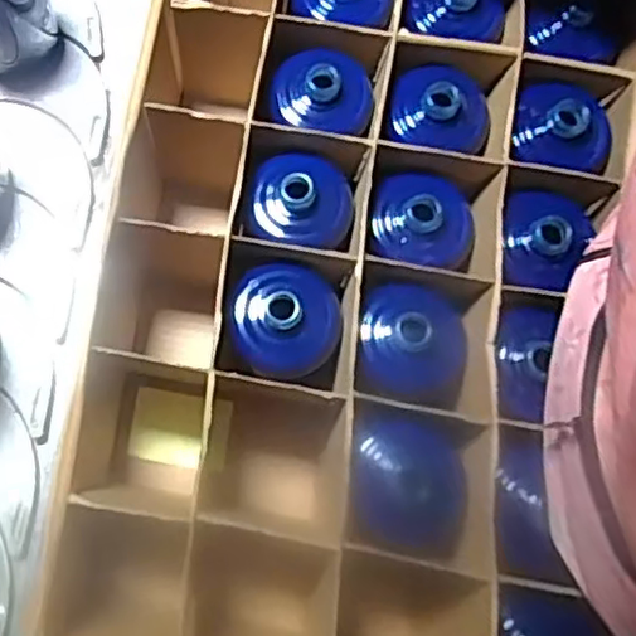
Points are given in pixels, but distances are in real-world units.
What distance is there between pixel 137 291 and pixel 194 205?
0.096 m

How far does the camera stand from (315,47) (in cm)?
59.5

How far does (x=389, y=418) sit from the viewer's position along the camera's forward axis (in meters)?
0.566

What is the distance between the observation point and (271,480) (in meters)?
0.685

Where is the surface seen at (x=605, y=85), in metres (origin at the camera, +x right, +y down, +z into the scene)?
(0.209, -0.176, 0.614)

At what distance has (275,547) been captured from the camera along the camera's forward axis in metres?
0.689

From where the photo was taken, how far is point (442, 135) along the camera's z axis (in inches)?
25.53

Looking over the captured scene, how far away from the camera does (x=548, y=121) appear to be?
60.8 cm

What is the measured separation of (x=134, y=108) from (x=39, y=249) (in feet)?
0.546

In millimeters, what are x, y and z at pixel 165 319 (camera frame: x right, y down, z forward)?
(-140, 0, 719)

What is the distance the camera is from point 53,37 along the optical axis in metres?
0.641

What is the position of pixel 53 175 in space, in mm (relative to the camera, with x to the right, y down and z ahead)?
(-226, -120, 643)

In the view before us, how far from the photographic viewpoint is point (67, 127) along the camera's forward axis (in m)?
0.650

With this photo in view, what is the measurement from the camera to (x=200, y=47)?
68.0 centimetres
